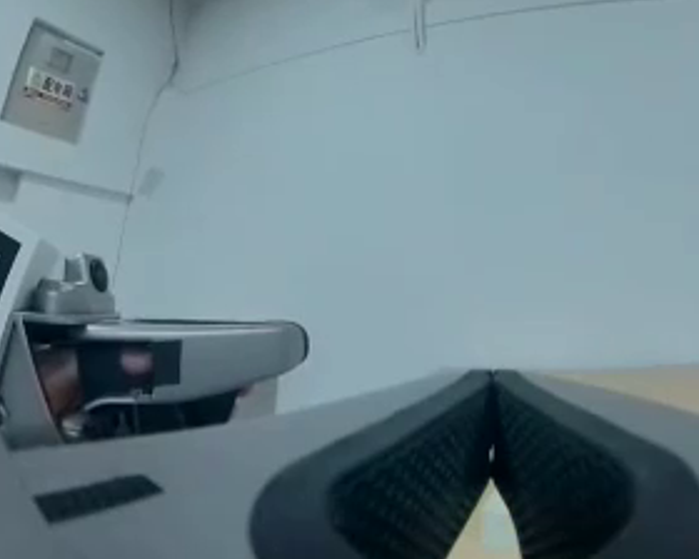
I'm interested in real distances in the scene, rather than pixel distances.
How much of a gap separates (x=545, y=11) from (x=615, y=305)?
3.893 feet

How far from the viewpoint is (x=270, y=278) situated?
1.80 m

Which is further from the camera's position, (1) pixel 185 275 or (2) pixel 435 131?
(1) pixel 185 275

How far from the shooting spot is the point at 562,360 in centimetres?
114.9

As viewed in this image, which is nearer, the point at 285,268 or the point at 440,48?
the point at 440,48

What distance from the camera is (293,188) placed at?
173.4 centimetres

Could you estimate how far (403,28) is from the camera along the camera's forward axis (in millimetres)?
1429

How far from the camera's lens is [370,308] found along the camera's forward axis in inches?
60.37

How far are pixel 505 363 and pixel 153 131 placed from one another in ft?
7.60

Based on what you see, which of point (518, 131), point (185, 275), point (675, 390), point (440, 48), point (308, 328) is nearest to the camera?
point (675, 390)

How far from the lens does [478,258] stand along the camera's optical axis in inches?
50.87

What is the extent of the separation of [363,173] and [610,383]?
119.5cm

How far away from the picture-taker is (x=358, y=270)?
1.56 meters

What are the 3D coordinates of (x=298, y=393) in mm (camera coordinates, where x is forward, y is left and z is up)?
(1748, 230, -490)

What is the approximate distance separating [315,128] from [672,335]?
1658 mm

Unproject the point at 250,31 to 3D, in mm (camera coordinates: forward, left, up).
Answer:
(1951, 657, 1351)

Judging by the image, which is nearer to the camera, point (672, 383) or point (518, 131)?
point (672, 383)

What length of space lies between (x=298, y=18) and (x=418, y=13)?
28.64 inches

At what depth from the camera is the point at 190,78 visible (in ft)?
7.27

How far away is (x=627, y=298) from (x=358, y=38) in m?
1.59

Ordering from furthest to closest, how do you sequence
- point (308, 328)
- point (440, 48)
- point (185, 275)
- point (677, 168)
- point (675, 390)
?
1. point (185, 275)
2. point (308, 328)
3. point (440, 48)
4. point (677, 168)
5. point (675, 390)

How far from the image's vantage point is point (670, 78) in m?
0.86

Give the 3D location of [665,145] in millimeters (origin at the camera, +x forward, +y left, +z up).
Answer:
(902, -1034, 410)
